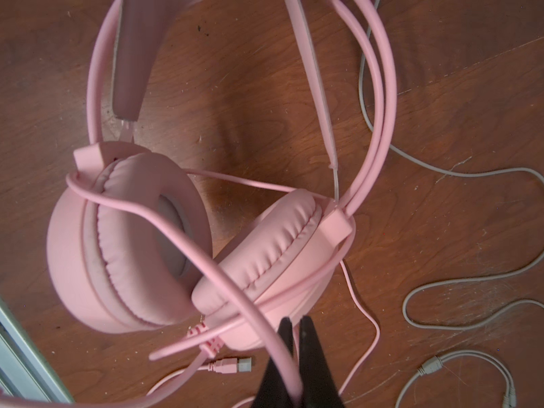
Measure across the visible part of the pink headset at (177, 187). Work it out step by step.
Actual span ≈ 15.9 cm
Opposite edges: (75, 162), (353, 232)
Span in pixels = sqrt((353 - 75)^2 + (232 - 162)^2) = 287 px
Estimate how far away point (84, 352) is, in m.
0.267
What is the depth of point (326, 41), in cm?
23.5
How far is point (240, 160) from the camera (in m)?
0.247
